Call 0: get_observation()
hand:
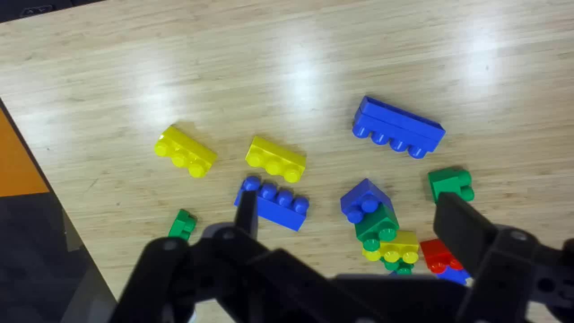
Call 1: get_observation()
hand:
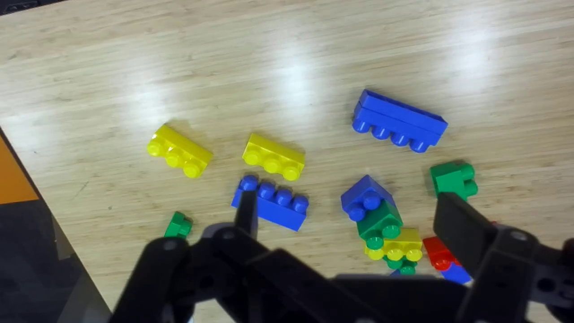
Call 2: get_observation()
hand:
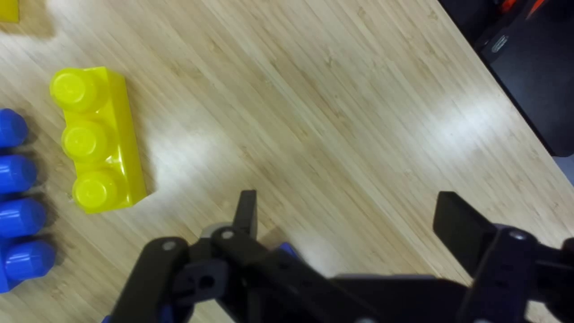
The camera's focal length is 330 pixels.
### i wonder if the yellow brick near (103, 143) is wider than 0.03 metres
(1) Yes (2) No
(1) Yes

